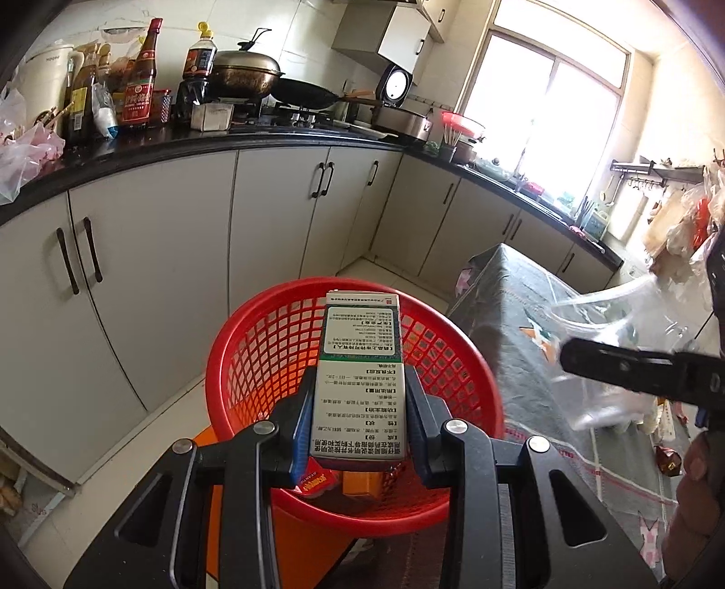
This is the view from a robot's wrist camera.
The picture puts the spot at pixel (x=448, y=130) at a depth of 1.52 m.
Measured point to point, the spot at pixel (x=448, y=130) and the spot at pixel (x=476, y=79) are 0.59 m apart.
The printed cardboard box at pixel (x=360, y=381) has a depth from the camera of 0.10 m.
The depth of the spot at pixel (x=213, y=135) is 0.43 m.
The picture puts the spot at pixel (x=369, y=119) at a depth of 1.45 m.
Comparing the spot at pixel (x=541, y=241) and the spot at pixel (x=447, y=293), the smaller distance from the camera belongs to the spot at pixel (x=541, y=241).
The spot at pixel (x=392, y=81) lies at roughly 1.27 m from the camera.
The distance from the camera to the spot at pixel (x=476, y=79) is 1.43 m.
